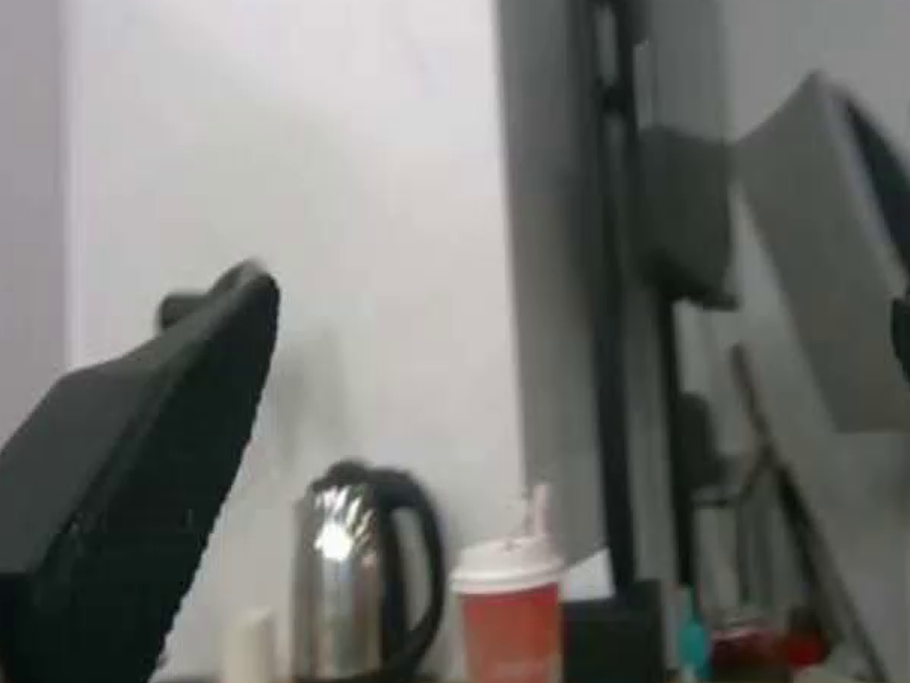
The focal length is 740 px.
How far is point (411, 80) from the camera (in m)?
1.067
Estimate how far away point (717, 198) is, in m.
1.441
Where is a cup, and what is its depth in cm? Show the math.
Pixel: (508, 581)
Opposite edges: (467, 659), (560, 659)
Size in pixels = 560 − 467 = 93 px
Actual size ≈ 6.9 cm
Depth = focal length × actual size / size in pixels = 740 × 6.9 / 93 = 54.9 cm
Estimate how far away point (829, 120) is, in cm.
167.5
